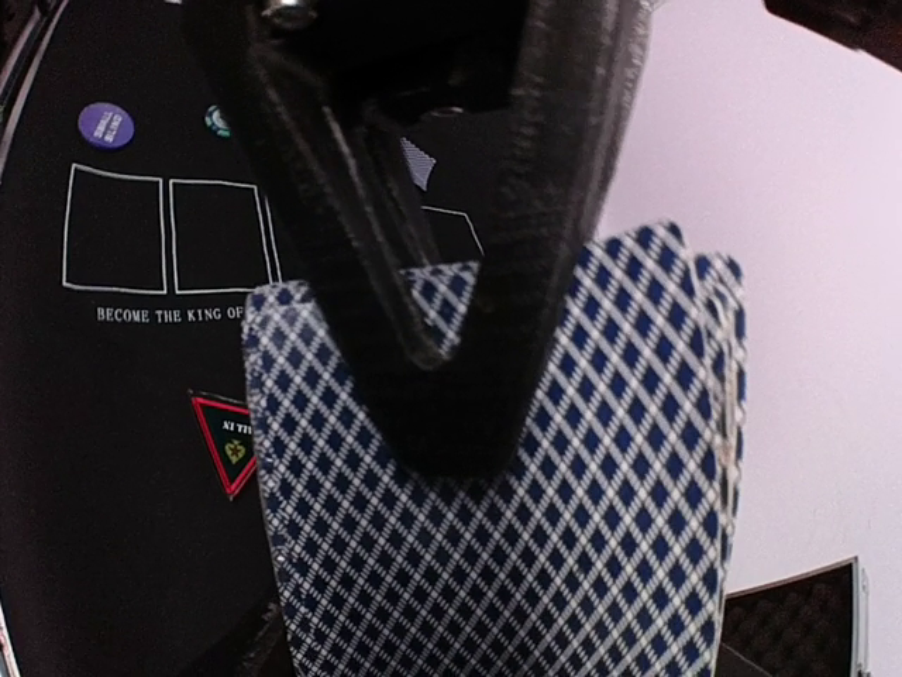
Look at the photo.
tool tip to the purple disc (millimeters): 371
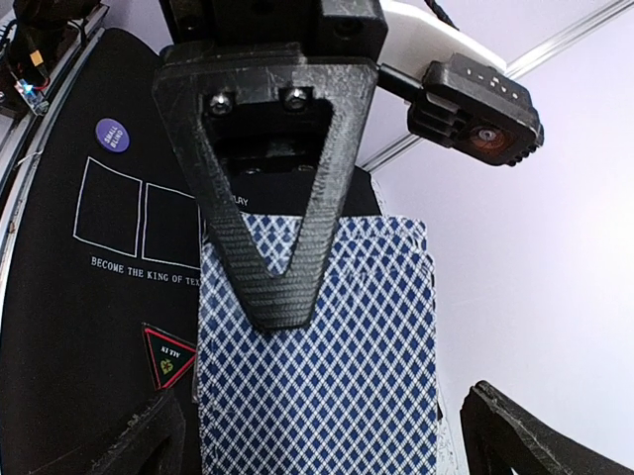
tool tip to the purple disc (millimeters): 363
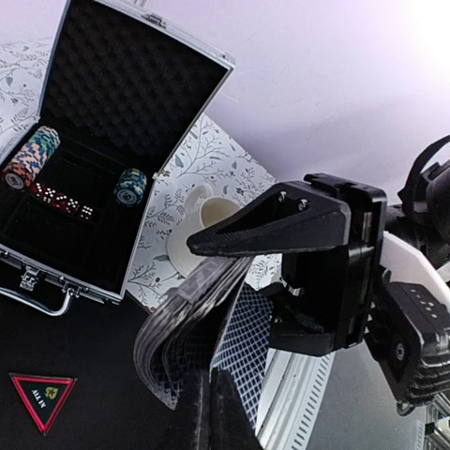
tool tip to the white cup (millimeters): 344
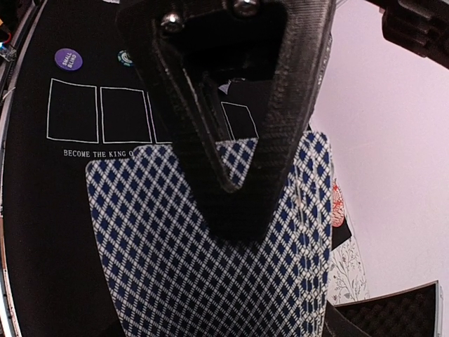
tool tip to the purple disc (millimeters): 366
